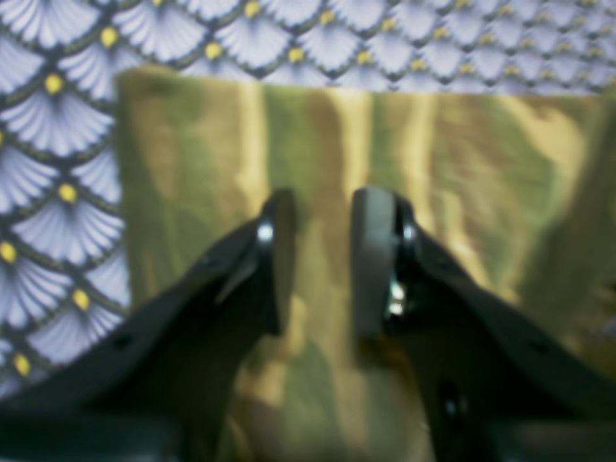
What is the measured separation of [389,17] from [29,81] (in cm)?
16.1

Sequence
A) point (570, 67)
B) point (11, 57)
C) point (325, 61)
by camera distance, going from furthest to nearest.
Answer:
1. point (570, 67)
2. point (325, 61)
3. point (11, 57)

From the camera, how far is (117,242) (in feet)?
0.44

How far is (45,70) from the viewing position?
0.422 feet

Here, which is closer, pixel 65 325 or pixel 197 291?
pixel 197 291

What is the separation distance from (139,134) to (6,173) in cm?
4.4

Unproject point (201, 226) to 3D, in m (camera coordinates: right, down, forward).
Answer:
(-0.041, -0.002, 0.138)

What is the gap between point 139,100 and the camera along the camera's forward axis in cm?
13.6

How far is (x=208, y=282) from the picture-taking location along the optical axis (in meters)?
0.08

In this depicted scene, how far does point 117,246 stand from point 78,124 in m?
0.05

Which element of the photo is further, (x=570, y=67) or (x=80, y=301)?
(x=570, y=67)

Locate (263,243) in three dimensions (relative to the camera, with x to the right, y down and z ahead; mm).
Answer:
(-12, 3, 97)

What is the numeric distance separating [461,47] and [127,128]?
18.1 cm

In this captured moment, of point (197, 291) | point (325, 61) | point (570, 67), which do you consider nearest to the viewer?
point (197, 291)

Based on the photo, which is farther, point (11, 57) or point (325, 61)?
point (325, 61)

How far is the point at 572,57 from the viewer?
23.4 cm

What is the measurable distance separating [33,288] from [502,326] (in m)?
0.14

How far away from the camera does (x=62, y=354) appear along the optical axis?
0.13 metres

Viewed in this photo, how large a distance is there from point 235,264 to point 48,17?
0.12 meters

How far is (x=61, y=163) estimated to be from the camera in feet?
0.42

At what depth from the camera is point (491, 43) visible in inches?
8.06

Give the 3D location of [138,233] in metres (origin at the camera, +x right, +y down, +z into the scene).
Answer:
(-0.063, 0.001, 0.135)

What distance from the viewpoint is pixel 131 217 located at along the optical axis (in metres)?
0.14
